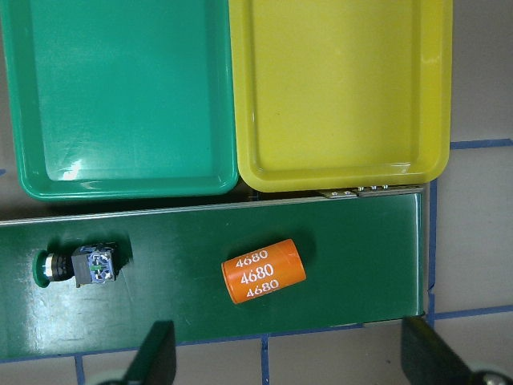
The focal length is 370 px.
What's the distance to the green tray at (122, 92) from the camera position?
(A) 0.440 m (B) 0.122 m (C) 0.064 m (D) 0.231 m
(A) 0.440 m
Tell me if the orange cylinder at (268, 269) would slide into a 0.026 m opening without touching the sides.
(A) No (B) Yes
(A) No
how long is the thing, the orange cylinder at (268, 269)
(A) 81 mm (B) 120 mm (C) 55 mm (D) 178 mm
(A) 81 mm
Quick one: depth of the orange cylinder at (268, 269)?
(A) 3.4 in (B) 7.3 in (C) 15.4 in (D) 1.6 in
(C) 15.4 in
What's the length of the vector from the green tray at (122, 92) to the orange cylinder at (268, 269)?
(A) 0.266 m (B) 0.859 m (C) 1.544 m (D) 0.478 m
(A) 0.266 m
